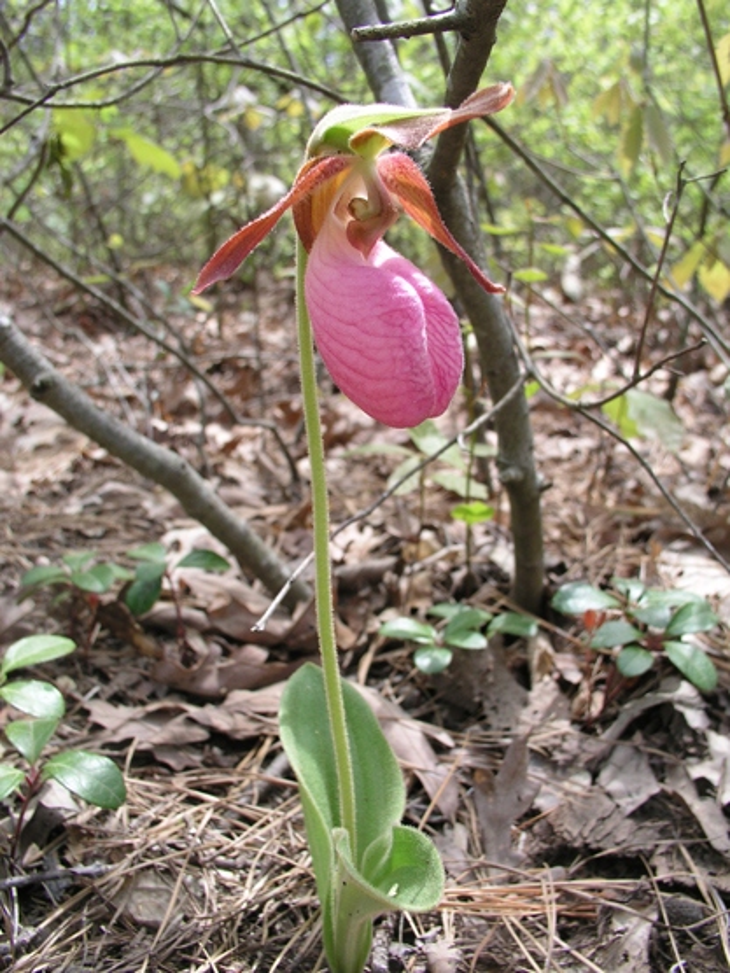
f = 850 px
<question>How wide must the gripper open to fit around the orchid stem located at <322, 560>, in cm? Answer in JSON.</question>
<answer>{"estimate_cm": 0.3}</answer>
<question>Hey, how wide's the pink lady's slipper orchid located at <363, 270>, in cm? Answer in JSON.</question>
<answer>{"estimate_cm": 9.1}</answer>
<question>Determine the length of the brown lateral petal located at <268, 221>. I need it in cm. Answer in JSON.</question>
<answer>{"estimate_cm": 6.1}</answer>
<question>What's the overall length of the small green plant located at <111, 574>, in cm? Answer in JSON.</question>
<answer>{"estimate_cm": 10.6}</answer>
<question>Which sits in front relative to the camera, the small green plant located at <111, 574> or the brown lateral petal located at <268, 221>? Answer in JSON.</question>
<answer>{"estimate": "brown lateral petal"}</answer>
